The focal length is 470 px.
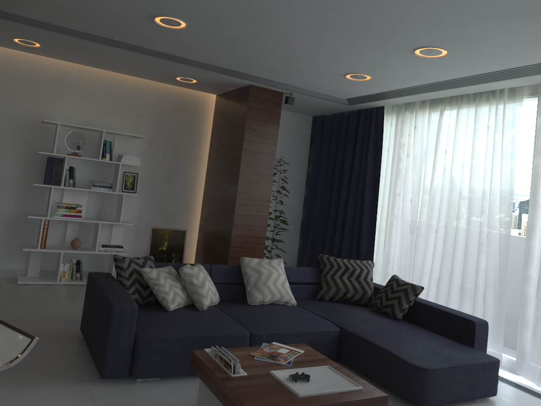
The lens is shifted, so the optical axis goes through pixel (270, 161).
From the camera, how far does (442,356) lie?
11.0ft

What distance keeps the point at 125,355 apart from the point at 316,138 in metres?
4.58

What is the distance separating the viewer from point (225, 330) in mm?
3347

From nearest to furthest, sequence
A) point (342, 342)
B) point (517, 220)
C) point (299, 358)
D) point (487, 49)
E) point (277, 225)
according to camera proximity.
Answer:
point (299, 358), point (487, 49), point (342, 342), point (517, 220), point (277, 225)

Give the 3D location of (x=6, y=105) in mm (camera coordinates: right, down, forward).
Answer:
(-2984, -625, 5277)

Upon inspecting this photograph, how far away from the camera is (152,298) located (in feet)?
12.3

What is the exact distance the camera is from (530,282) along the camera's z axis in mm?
3996

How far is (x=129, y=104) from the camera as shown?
19.5 feet

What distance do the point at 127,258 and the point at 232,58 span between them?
208 cm

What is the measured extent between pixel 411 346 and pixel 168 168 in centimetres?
386

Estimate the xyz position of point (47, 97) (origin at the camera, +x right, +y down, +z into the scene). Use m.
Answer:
(-2.62, -0.75, 5.48)

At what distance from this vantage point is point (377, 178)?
5.77 m

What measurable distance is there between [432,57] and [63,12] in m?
2.99

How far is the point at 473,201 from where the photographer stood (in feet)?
15.1

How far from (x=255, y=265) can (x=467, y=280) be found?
2.09m

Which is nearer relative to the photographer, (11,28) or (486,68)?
(486,68)

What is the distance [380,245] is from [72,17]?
4125 mm

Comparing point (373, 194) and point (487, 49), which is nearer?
point (487, 49)

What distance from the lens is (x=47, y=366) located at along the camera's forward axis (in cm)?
310

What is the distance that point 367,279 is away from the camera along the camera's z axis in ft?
15.3

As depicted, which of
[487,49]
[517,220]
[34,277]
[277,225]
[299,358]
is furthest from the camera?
[277,225]

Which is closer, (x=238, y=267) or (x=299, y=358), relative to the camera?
(x=299, y=358)

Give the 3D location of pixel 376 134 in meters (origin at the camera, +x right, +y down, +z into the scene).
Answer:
(1.35, -0.35, 5.94)
